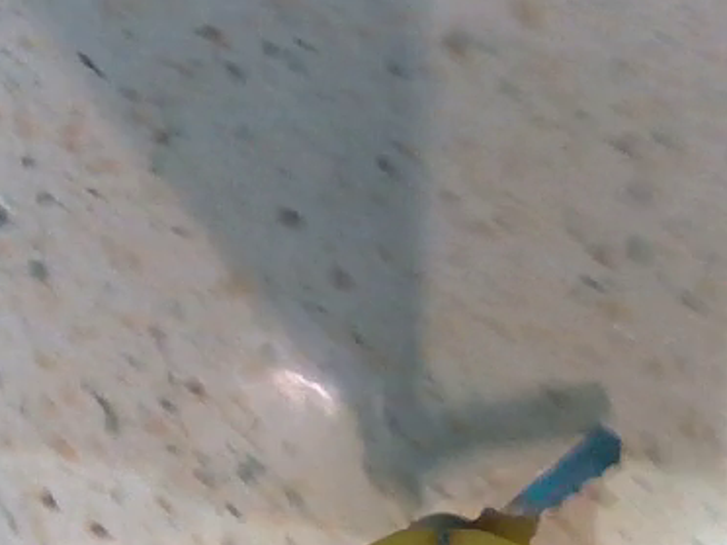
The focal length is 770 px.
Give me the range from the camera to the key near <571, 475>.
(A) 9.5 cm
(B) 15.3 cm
A
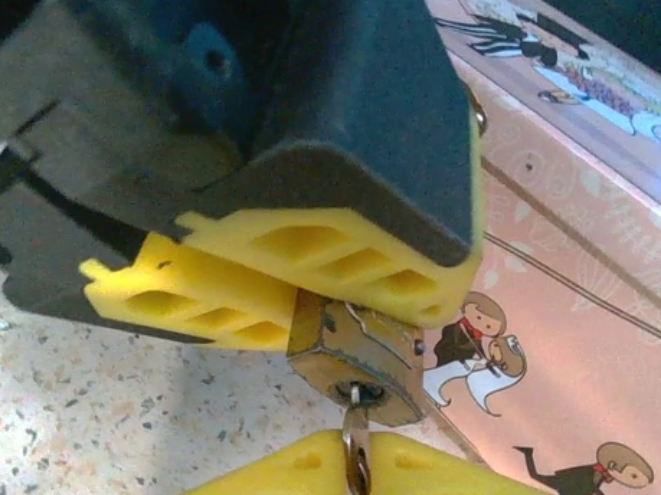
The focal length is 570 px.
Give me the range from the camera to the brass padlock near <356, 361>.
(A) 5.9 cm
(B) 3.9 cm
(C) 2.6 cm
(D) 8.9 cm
D
